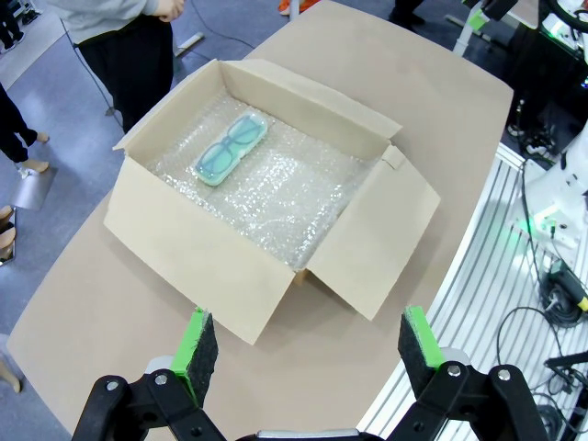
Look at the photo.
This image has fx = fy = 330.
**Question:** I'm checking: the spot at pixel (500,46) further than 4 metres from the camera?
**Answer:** no

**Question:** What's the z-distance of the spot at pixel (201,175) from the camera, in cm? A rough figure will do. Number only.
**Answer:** 56

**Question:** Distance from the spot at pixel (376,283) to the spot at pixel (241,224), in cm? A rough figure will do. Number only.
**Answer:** 23

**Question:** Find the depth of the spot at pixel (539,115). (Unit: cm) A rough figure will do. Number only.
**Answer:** 163

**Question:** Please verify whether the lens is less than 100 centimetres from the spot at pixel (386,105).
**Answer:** yes

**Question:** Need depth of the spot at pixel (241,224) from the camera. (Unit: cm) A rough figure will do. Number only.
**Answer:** 54

